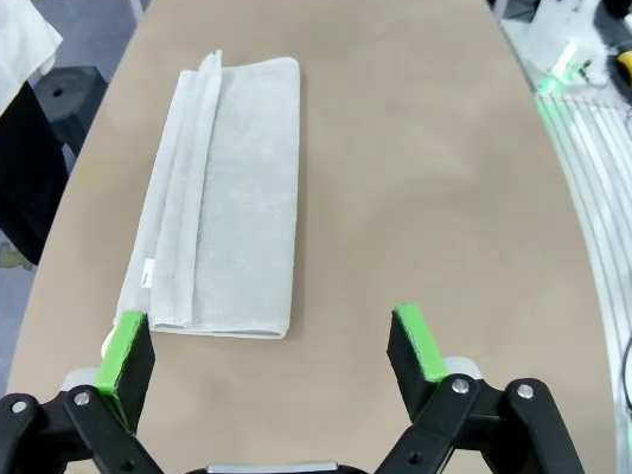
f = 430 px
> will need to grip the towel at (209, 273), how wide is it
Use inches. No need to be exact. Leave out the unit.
6
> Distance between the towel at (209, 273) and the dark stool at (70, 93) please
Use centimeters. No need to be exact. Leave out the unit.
116
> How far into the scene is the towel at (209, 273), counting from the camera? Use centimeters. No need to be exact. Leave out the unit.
40
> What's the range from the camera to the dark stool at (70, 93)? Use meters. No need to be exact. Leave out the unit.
1.29
